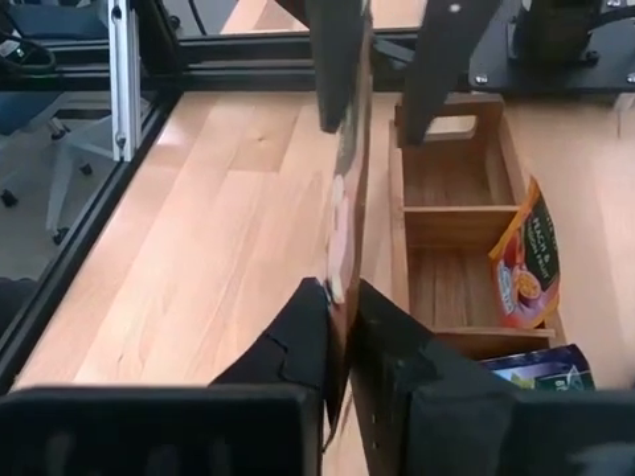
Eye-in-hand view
<question>Farther one, the orange sachet seen at (523,265) or the spot at pixel (232,269)?</question>
<answer>spot at pixel (232,269)</answer>
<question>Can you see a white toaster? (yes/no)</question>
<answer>No</answer>
<question>Can you see the wooden compartment tray? (yes/no)</question>
<answer>Yes</answer>
